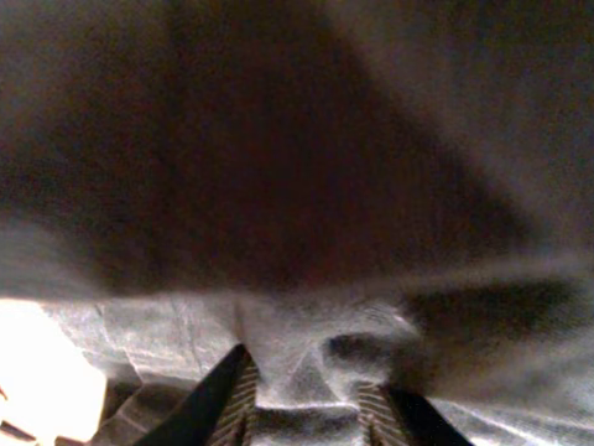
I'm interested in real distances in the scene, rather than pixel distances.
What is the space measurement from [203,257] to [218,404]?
37mm

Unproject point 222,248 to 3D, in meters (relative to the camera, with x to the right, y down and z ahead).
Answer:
(-0.017, 0.006, 0.091)

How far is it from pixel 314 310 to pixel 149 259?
4.5 cm

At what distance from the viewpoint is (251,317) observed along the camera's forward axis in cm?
9.9

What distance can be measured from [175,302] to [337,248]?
0.052m

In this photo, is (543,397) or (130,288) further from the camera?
(130,288)

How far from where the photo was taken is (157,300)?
0.110 meters

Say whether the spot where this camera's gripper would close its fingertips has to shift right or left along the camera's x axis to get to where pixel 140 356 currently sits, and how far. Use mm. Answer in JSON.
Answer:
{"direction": "left", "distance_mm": 56}

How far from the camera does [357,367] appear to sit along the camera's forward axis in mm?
96

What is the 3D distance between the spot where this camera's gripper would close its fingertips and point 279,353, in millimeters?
11

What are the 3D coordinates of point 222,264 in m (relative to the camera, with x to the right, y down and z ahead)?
(-0.017, 0.010, 0.094)

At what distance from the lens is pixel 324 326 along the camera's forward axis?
91 millimetres

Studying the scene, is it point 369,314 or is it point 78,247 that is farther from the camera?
point 78,247

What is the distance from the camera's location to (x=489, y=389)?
0.305 feet

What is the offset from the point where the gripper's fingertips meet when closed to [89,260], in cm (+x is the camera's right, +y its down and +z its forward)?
(-5.8, -2.4, 1.4)

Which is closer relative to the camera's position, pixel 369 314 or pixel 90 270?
pixel 369 314

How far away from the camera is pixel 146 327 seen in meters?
0.121

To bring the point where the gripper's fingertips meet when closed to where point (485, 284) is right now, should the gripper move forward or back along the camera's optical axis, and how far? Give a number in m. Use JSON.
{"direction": "back", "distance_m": 0.023}

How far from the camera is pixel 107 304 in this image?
0.395 feet

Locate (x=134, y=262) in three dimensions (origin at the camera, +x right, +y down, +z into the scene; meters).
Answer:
(-0.042, 0.010, 0.106)

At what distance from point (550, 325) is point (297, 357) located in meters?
0.057

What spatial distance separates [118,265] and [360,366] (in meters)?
0.068

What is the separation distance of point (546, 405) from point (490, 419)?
0.015 m

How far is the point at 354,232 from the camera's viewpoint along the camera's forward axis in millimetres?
76

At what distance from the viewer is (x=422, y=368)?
3.61 inches
